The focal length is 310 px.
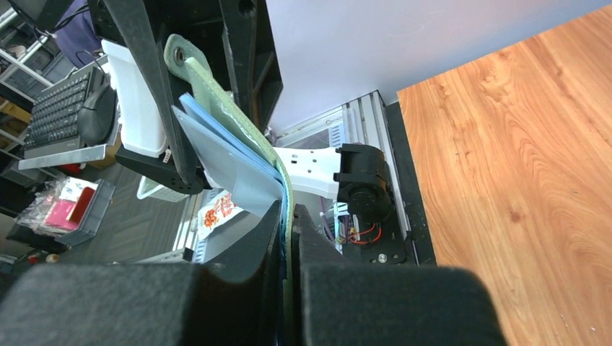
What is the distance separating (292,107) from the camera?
75.7 centimetres

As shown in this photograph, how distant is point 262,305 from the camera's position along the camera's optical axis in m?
0.06

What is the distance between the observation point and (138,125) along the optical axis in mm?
372

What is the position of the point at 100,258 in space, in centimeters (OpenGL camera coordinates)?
(-173.7, -74.8, -263.8)

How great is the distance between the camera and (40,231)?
2.89 metres

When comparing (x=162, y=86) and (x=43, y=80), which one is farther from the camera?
(x=43, y=80)

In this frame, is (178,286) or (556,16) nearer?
(178,286)

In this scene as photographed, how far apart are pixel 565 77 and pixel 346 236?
43.8 cm

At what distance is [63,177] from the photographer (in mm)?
3379

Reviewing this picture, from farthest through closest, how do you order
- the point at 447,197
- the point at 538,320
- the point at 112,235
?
1. the point at 112,235
2. the point at 447,197
3. the point at 538,320

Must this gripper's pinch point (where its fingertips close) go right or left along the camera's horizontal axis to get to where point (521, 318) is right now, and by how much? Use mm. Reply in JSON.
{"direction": "right", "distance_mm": 262}

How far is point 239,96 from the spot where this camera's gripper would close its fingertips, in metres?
0.07

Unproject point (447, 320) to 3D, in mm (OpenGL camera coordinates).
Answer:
(14, -15, -30)

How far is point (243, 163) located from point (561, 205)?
0.45m

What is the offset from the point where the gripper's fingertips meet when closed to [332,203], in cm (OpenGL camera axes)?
(6.2, -4.3, -45.2)

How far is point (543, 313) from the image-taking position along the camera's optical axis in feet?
1.16

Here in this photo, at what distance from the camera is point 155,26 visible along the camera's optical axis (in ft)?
0.51

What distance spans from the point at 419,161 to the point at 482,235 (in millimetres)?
167

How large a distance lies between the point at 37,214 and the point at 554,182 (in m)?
3.85

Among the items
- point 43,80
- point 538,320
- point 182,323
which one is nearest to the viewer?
point 182,323

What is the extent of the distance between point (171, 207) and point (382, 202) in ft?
7.64

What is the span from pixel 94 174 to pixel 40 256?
1.07 meters

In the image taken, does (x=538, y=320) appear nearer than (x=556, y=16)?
Yes

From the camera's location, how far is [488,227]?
434 mm

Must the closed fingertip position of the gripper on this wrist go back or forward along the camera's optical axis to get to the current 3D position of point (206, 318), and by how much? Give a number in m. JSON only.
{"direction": "back", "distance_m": 0.111}

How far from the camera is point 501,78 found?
1.826 feet

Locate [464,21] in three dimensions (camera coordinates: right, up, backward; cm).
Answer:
(30.5, 28.4, -58.3)
